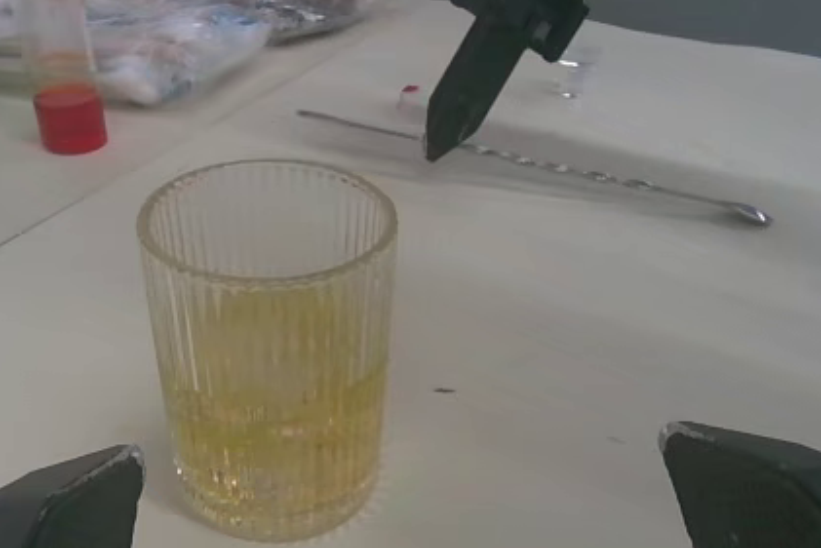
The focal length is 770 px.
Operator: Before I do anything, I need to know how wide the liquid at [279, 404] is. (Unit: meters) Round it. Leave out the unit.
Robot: 0.06
